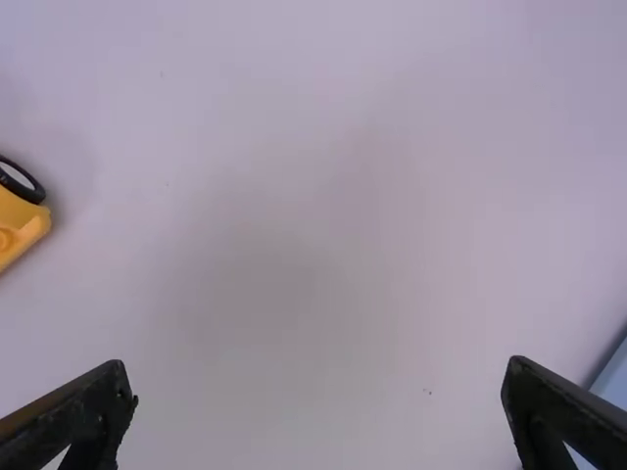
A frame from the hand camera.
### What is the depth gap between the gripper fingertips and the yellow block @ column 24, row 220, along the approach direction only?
about 70 mm

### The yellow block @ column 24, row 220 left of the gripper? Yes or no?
yes

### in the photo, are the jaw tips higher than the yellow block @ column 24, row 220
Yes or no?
no

